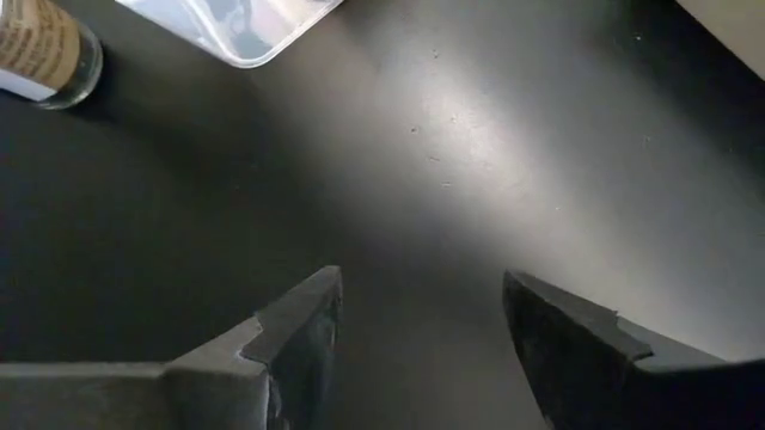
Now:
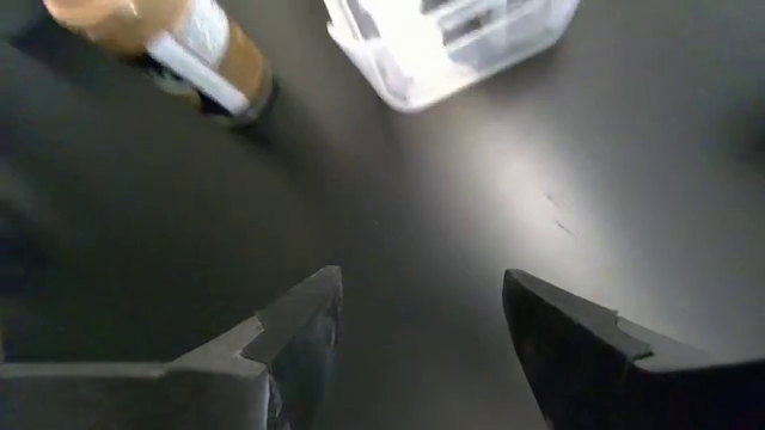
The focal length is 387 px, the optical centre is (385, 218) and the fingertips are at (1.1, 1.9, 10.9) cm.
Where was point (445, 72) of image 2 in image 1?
[291, 1]
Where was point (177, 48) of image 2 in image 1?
out of view
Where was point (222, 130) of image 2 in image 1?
[52, 114]
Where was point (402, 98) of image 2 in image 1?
[245, 47]
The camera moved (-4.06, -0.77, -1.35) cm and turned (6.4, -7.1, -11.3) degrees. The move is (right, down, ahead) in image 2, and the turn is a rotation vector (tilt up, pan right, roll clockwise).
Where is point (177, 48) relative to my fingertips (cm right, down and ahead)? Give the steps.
Match in image 1: out of view, so can't triangulate
Estimated depth ≈ 19.8 cm
Right of the camera = (x - centre x) × depth / focal length = (177 - 385) × 19.8 / 387 = -10.6 cm
Down from the camera = (y - centre y) × depth / focal length = (48 - 218) × 19.8 / 387 = -8.7 cm
Offset = (right, down, depth) - fingertips = (-10.6, -8.7, 19.8) - (1.1, 1.9, 10.9) = (-11.7, -10.6, 8.9) cm
Between the fingers? no
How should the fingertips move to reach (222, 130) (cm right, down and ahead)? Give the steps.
Match in image 1: (52, 114)
Lens distortion: small
Corrected for the turn = (52, 114) rotated by (-6.4, 7.1, 11.3) degrees = (155, 115)
Parallax in x = 155 - 222 = -67 px
Pixels from centre = 155 - 385 = -230 px
Depth = (focal length × move right - pixels from centre × move ahead) / parallax = (387 × (-4.06) - (-230) × (-1.35)) / (-67) = (-1571.22 - 310.5) / (-67) = -1881.72 / (-67) = 28.1 cm
Right of the camera = (x - centre x) × depth / focal length = (222 - 385) × 28.1 / 387 = -11.8 cm
Down from the camera = (y - centre y) × depth / focal length = (130 - 218) × 28.1 / 387 = -6.4 cm
Offset = (right, down, depth) - fingertips = (-11.8, -6.4, 28.1) - (1.1, 1.9, 10.9) = (-12.9, -8.3, 17.2) cm
Between the fingers? no
